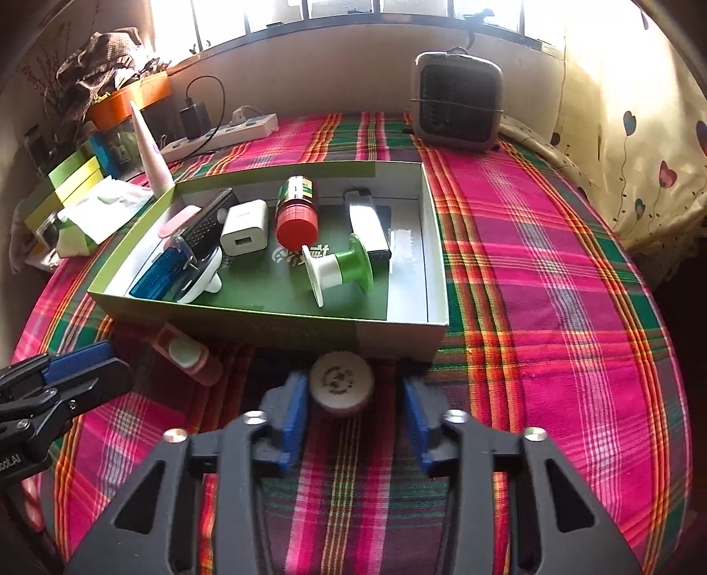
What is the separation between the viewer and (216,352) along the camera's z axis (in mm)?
140

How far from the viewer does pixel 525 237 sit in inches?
7.36

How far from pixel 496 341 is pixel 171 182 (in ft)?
1.307

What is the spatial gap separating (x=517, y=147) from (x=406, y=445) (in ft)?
1.469

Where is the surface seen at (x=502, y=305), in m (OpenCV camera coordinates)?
(0.091, 0.005, 0.147)

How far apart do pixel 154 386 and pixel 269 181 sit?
185 millimetres

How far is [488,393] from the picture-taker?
116 mm

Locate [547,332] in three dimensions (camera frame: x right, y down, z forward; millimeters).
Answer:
(118, 21, 132)

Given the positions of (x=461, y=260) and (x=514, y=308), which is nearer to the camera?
(x=514, y=308)

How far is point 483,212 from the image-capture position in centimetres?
20.8

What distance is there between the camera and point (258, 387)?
127 mm

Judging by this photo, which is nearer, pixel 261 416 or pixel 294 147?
pixel 261 416

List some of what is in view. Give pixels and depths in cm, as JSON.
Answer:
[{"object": "small round white-capped jar", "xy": [340, 384], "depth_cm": 11.2}]

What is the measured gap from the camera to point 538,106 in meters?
0.338

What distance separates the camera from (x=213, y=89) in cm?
43.8

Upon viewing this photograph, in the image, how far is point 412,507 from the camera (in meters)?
0.088

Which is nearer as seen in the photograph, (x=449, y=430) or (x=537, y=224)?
(x=449, y=430)

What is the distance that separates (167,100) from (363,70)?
19.87 inches
